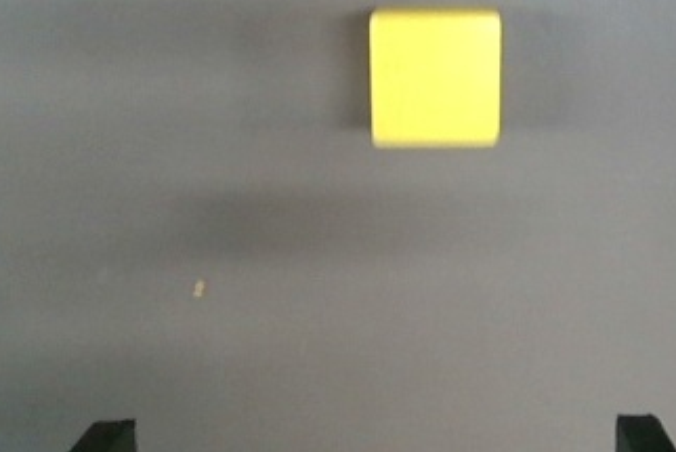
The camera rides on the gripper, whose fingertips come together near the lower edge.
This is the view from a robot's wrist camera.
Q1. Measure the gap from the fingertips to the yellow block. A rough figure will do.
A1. 0.17 m

